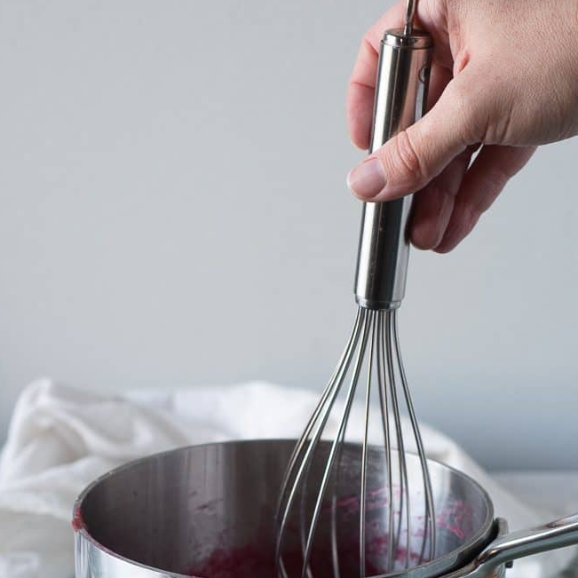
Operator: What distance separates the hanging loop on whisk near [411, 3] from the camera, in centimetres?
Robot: 65.0cm
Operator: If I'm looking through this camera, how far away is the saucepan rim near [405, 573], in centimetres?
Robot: 62.5cm
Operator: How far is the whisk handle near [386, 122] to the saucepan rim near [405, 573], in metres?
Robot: 0.175m
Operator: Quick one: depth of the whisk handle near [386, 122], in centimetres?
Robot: 66.7cm
